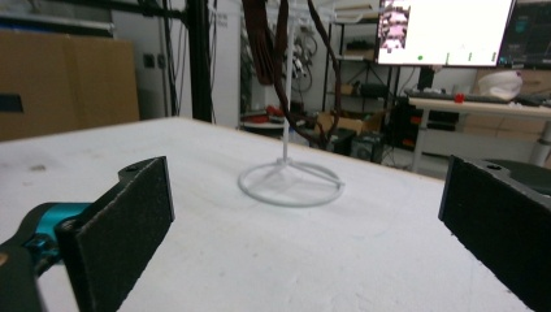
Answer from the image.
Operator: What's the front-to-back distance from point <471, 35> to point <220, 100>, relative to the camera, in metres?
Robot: ~1.19 m.
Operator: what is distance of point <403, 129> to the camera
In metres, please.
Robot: ~2.79 m.
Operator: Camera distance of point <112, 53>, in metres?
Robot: ~1.83 m.
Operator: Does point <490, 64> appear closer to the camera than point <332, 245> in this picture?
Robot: No.
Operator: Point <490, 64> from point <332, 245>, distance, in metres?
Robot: ~1.69 m.
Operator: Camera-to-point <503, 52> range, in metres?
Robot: ~1.41 m.
